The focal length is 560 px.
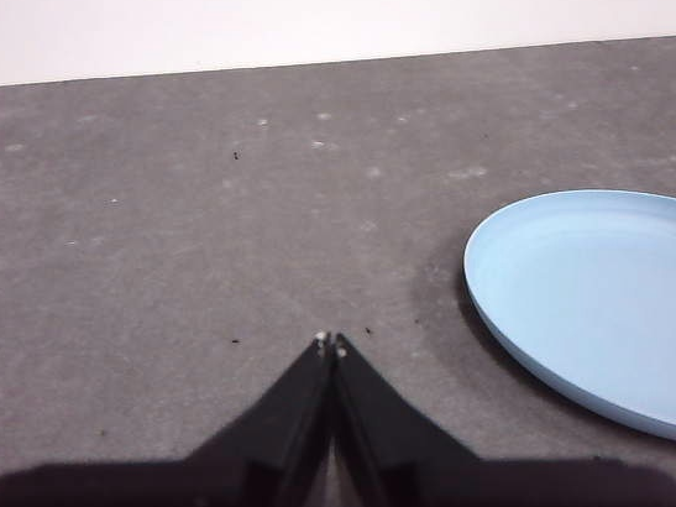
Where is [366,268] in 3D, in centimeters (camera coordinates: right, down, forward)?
(1.8, 1.0, 35.9)

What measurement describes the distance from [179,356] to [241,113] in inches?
14.21

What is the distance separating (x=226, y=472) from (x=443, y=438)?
0.132 ft

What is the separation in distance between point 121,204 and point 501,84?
44.7 cm

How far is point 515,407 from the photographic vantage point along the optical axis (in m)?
0.266

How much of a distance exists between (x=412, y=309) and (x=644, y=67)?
559mm

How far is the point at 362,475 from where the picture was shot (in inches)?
3.40

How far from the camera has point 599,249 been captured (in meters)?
0.361

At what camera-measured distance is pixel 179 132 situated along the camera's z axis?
55.4 centimetres

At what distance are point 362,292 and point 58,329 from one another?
174mm

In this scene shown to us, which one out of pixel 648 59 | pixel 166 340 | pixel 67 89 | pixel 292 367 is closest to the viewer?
pixel 292 367

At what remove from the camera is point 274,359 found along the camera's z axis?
0.294 meters

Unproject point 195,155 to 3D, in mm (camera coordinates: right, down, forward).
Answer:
(-129, -90, 507)

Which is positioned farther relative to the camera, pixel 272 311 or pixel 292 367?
pixel 272 311

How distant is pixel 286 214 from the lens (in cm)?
41.7

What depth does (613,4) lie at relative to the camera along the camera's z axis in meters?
0.773

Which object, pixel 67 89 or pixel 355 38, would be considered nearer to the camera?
pixel 67 89

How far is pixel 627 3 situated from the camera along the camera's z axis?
77.5 centimetres

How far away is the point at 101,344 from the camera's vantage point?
30.5 centimetres

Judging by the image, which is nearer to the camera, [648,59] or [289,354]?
[289,354]

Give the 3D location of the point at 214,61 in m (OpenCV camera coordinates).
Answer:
(-0.160, -0.249, 0.720)

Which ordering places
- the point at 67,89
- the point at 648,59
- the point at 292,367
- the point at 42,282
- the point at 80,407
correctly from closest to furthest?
1. the point at 292,367
2. the point at 80,407
3. the point at 42,282
4. the point at 67,89
5. the point at 648,59

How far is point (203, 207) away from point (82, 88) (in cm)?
36.0
